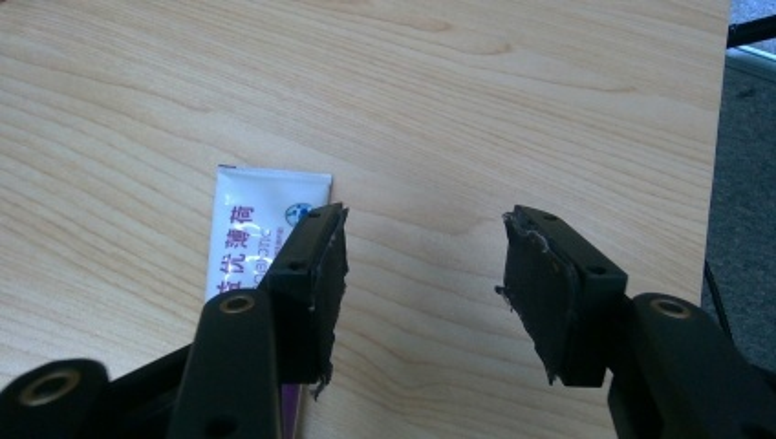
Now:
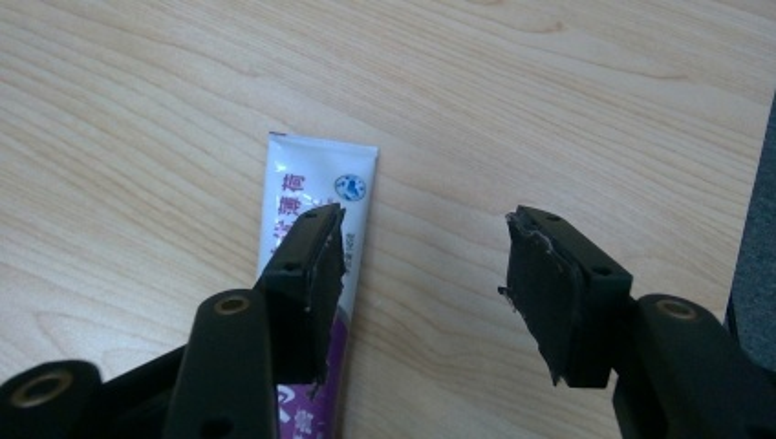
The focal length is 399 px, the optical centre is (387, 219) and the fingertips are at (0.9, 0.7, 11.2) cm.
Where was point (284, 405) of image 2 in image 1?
out of view
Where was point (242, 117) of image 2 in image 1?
[192, 153]
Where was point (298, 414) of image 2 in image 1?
out of view
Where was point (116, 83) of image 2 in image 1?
[62, 125]
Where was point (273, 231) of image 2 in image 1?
[220, 265]
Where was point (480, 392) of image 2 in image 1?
[450, 424]
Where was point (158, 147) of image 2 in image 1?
[105, 187]
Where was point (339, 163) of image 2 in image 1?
[291, 192]
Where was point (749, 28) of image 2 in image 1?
[689, 41]
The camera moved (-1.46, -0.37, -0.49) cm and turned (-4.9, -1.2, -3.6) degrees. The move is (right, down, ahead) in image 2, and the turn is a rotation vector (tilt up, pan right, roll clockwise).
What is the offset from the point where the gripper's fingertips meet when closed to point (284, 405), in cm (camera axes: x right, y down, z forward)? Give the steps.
In image 1: out of view, so can't triangulate
Depth ≈ 12.3 cm
Right of the camera = (x - centre x) × depth / focal length = (284 - 387) × 12.3 / 399 = -3.2 cm
Down from the camera = (y - centre y) × depth / focal length = (405 - 219) × 12.3 / 399 = 5.7 cm
From the fingertips = (right, down, depth) - fingertips = (-3.2, 5.7, 12.3) - (0.9, 0.7, 11.2) = (-4.1, 5.0, 1.1) cm
Between the fingers? no
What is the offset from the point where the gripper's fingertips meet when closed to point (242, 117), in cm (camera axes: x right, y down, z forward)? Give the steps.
In image 1: (192, 153)
Lens distortion: small
Without the rotation = (192, 153) rotated by (4.9, 1.2, 3.6) degrees = (204, 106)
Shift in x = 204 - 242 = -38 px
Pixels from centre = 204 - 387 = -183 px
Depth = (focal length × move right - pixels from centre × move ahead) / shift = (399 × (-1.46) - (-183) × (-0.49)) / (-38) = (-582.54 - 89.67) / (-38) = -672.21 / (-38) = 17.7 cm
Right of the camera = (x - centre x) × depth / focal length = (242 - 387) × 17.7 / 399 = -6.4 cm
Down from the camera = (y - centre y) × depth / focal length = (117 - 219) × 17.7 / 399 = -4.5 cm
From the fingertips = (right, down, depth) - fingertips = (-6.4, -4.5, 17.7) - (0.9, 0.7, 11.2) = (-7.3, -5.2, 6.5) cm
Between the fingers? no
